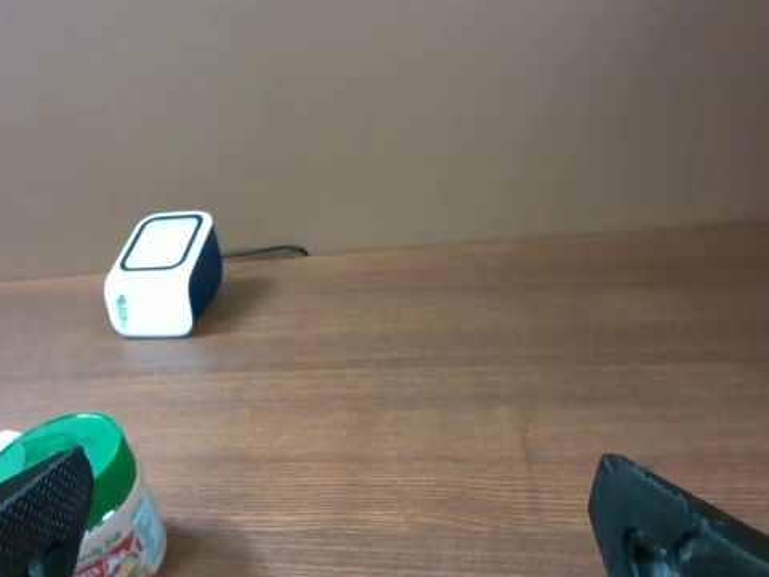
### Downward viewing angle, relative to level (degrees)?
28

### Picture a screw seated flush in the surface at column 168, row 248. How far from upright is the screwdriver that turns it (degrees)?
17

